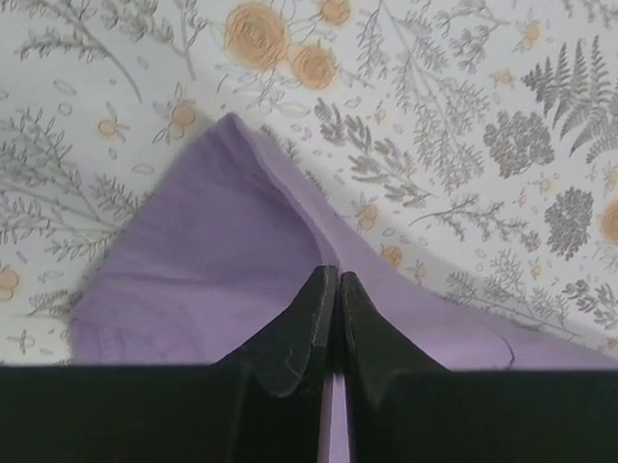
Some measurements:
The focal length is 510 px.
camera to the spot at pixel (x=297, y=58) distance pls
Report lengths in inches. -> Roughly 12.5 inches.
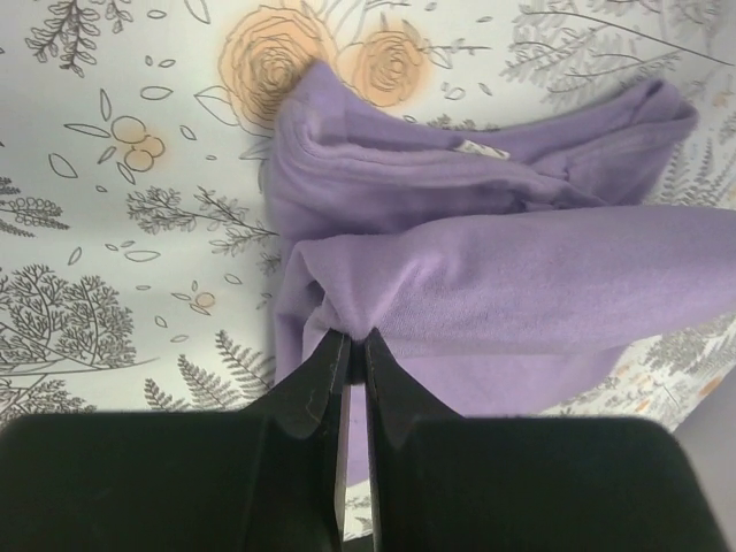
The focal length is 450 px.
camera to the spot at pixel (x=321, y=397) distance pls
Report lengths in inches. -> Roughly 3.4 inches.
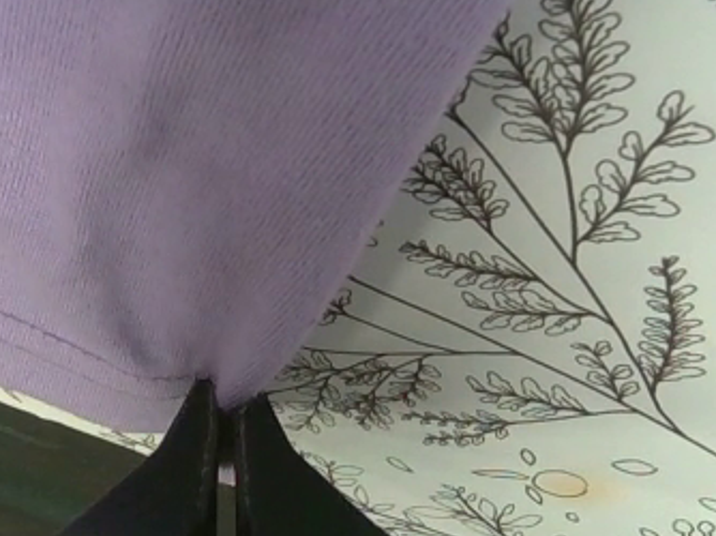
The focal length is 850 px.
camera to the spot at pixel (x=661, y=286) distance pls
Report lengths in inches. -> Roughly 4.4 inches.
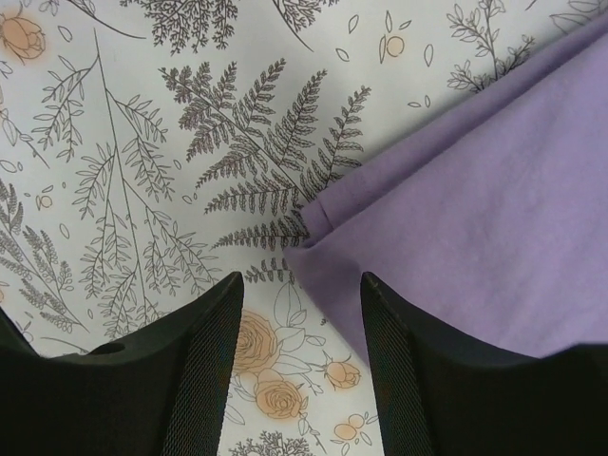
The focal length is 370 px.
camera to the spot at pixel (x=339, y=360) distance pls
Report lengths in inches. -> Roughly 7.8 inches.
